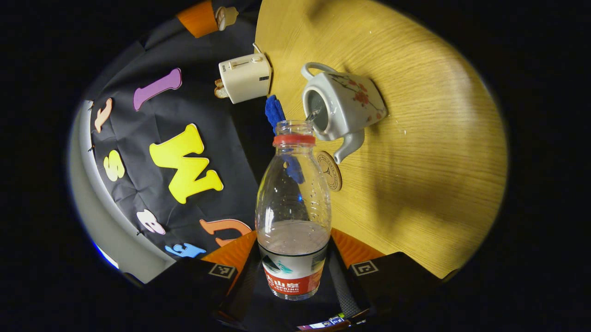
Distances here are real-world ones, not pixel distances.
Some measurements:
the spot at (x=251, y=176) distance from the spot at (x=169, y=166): 39.6 cm
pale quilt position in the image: not in the image
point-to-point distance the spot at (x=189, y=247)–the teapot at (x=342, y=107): 105.3 cm
